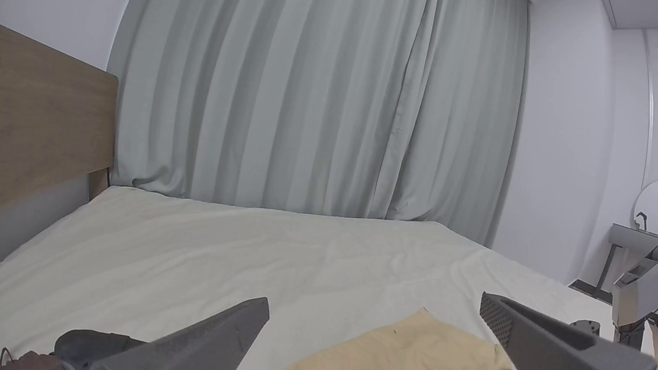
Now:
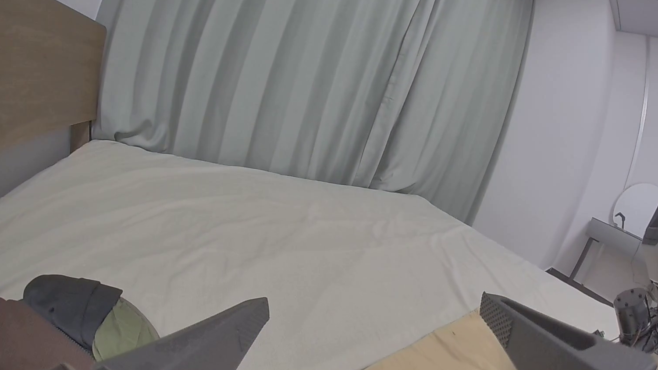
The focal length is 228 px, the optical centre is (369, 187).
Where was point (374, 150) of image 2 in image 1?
[387, 181]
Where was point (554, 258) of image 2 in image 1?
[579, 270]
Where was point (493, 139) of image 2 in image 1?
[505, 156]
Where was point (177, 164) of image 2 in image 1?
[195, 208]
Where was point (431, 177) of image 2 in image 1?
[446, 202]
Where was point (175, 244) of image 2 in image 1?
[198, 294]
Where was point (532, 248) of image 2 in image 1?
[556, 263]
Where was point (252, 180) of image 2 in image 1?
[269, 221]
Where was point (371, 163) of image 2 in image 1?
[386, 194]
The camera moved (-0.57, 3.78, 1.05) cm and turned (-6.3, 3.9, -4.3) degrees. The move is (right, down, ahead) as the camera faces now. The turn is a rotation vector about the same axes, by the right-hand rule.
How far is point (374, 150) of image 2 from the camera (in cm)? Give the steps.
Same point in image 1: (387, 181)
Lens distortion: small
Without the rotation = (387, 181) rotated by (6.3, -3.9, 4.3) degrees = (373, 157)
Parallax in y = 157 - 150 = 7 px, too small to triangulate
Estimated depth: about 135.2 cm
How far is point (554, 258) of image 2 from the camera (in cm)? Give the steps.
Same point in image 1: (579, 270)
Lens distortion: too large to triangulate
Estimated depth: about 177.6 cm
